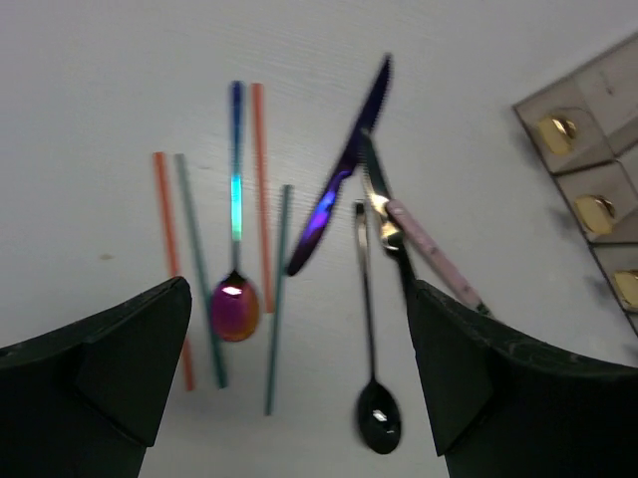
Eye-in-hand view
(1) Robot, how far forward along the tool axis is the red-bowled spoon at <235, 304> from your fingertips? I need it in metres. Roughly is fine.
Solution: 0.07 m
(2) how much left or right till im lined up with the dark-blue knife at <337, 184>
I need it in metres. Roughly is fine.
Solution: right: 0.03 m
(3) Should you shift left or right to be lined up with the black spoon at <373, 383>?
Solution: right
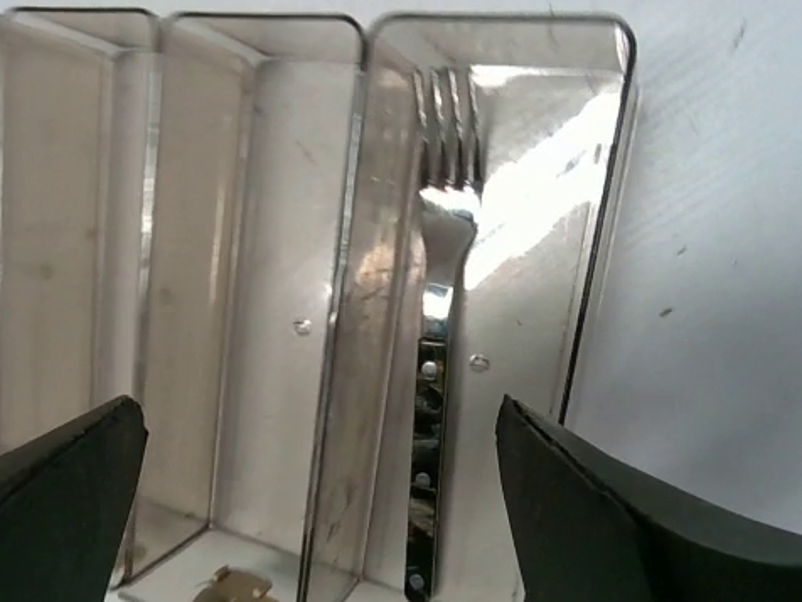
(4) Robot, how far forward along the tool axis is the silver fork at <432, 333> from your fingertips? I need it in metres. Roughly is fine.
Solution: 0.09 m
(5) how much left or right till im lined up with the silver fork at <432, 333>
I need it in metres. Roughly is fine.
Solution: right: 0.04 m
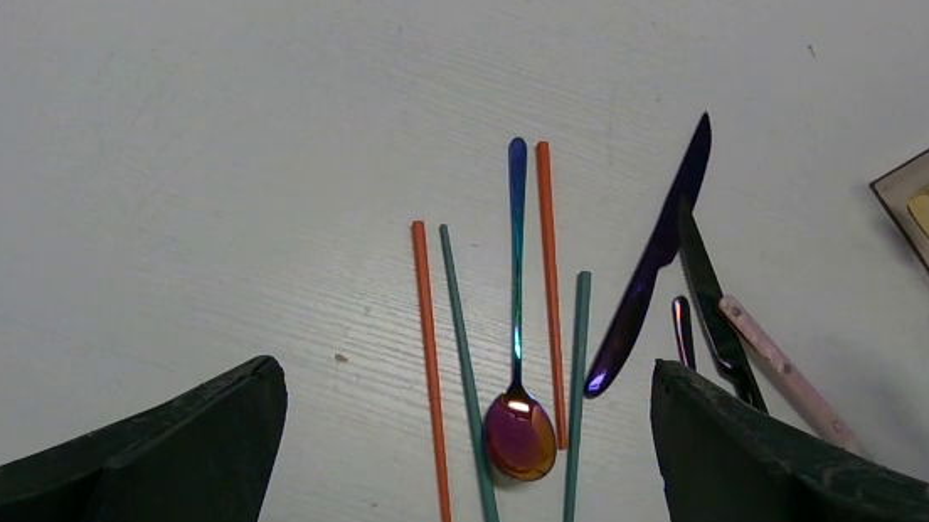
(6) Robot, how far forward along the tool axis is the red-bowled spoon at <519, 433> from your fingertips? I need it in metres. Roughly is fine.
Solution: 0.08 m
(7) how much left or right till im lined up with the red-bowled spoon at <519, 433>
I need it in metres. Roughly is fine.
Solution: right: 0.02 m
